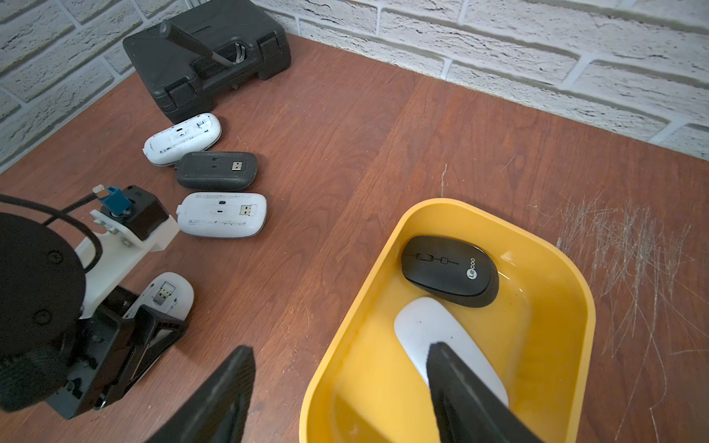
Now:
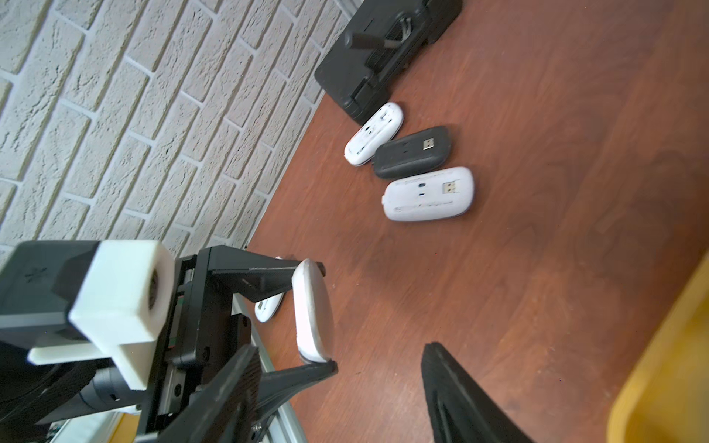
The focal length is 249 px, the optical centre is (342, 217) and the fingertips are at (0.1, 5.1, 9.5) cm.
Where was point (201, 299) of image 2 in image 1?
out of view
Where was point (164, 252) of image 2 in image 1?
out of view
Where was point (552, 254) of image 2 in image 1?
[309, 275]
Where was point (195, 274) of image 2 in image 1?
out of view
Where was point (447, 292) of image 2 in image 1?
[225, 309]
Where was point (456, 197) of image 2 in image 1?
[250, 220]
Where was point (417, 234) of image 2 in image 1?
[209, 250]
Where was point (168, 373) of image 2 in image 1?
out of view
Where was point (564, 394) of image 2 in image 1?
[296, 386]
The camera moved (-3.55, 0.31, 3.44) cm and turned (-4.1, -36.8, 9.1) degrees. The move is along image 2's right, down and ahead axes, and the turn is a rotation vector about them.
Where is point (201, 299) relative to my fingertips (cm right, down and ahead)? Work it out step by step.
In image 1: out of view, so can't triangulate
Depth by eye ≈ 16.8 cm
Right of the camera ≈ -9.5 cm
Down from the camera ≈ 5.2 cm
Offset = (right, down, depth) - fingertips = (-9.5, 5.2, 16.8) - (0.1, 5.1, 9.5) = (-9.6, 0.1, 7.3) cm
If I closed now, would that point be between the fingertips? no
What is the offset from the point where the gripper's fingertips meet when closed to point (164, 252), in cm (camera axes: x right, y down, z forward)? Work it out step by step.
In image 1: out of view, so can't triangulate
Depth by eye ≈ 11.5 cm
Right of the camera = (x - centre x) × depth / focal length = (164 - 342) × 11.5 / 249 = -8.2 cm
Down from the camera = (y - centre y) × depth / focal length = (252 - 217) × 11.5 / 249 = 1.6 cm
Offset = (right, down, depth) - fingertips = (-8.2, 1.6, 11.5) - (0.1, 5.1, 9.5) = (-8.3, -3.5, 2.0) cm
If I closed now, would that point be between the fingertips? no
